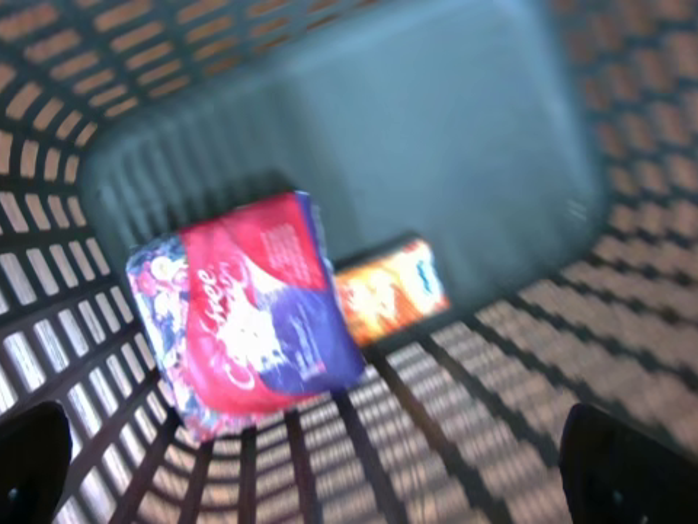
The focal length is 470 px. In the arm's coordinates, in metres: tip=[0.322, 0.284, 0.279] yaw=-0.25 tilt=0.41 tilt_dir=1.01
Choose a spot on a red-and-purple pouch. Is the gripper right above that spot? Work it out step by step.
Red-and-purple pouch: at (242, 320)
Spot straight below the gripper: (264, 296)
Error right in the picture ~ -0.014 m
Error up in the picture ~ -0.015 m
Picture right, in the arm's axes = (cos(yaw), sin(yaw)) = (cos(-0.25), sin(-0.25)) = (0.969, -0.247)
Picture up, in the arm's axes = (-sin(yaw), cos(yaw)) = (0.247, 0.969)
Move = error right * picture right + error up * picture up = -0.014 * (0.969, -0.247) + (-0.015) * (0.247, 0.969) = (-0.017, -0.011) m
Target = tip + move = (0.322, 0.284) + (-0.017, -0.011) = (0.305, 0.273) m
Length of the move = sqrt((-0.017)**2 + (-0.011)**2) = 0.02025 m
Lined up (within 0.02 m)? 0.02025 >= 0.02, so no
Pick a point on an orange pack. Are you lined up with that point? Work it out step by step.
Orange pack: at (391, 291)
Spot straight below the gripper: (264, 296)
Error right in the picture ~ 0.090 m
Error up in the picture ~ -0.003 m
Picture right, in the arm's axes = (cos(yaw), sin(yaw)) = (cos(-0.25), sin(-0.25)) = (0.969, -0.247)
Picture up, in the arm's axes = (-sin(yaw), cos(yaw)) = (0.247, 0.969)
Move = error right * picture right + error up * picture up = 0.090 * (0.969, -0.247) + (-0.003) * (0.247, 0.969) = (0.086, -0.025) m
Target = tip + move = (0.322, 0.284) + (0.086, -0.025) = (0.408, 0.259) m
Length of the move = sqrt(0.086**2 + (-0.025)**2) = 0.090 m
Lined up (within 0.02 m)? 0.090 >= 0.02, so no
